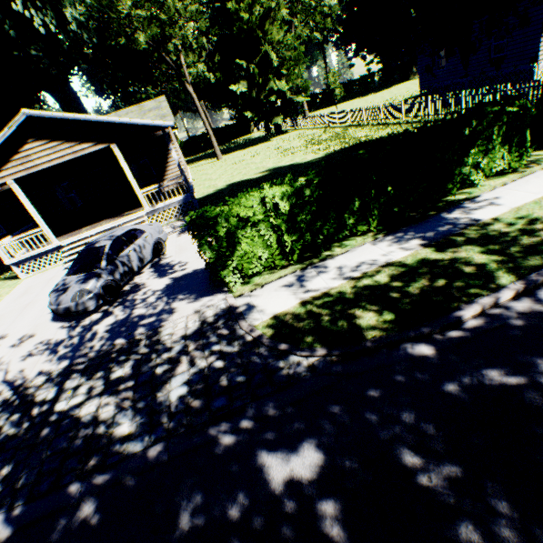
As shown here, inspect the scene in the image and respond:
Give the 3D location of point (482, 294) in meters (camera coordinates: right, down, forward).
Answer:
(3.57, 0.38, 4.97)

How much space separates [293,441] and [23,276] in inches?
704

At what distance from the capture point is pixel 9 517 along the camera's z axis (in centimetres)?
415

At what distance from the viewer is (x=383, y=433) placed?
3.65 metres

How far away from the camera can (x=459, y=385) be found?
388 cm

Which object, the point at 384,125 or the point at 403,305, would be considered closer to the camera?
the point at 403,305

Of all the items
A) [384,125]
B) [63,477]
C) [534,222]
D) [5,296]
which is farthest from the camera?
[384,125]

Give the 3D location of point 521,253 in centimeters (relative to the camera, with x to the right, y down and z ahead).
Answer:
(472, -34, 553)

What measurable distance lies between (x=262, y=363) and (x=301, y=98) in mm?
38120

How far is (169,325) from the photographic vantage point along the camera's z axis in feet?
23.8

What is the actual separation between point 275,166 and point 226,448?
1955cm

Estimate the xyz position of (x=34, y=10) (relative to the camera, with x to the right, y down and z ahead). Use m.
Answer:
(-17.97, -19.75, 21.77)

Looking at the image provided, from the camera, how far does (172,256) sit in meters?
11.5

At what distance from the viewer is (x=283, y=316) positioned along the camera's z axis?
6.06 metres

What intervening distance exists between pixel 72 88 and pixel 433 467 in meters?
46.0

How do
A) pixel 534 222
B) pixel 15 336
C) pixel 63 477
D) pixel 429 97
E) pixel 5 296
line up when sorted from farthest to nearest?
pixel 429 97 → pixel 5 296 → pixel 15 336 → pixel 534 222 → pixel 63 477

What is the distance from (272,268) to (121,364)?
170 inches

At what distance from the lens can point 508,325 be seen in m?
4.45

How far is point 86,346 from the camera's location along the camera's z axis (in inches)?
297

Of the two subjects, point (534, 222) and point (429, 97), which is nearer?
point (534, 222)

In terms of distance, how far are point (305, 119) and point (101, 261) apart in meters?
34.4

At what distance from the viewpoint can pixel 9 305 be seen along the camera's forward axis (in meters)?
12.4
